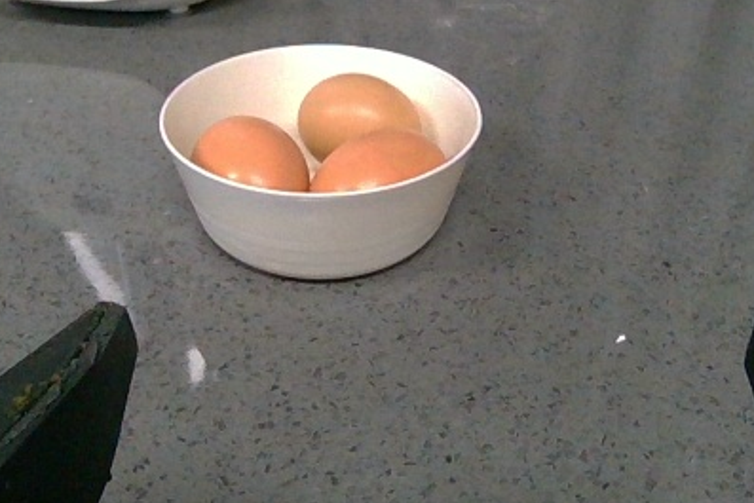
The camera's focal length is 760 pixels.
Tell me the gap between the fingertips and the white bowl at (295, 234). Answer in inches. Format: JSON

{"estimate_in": 6.0}

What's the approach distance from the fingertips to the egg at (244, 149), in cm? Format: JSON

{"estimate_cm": 16.0}

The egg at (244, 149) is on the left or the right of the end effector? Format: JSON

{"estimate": "left"}

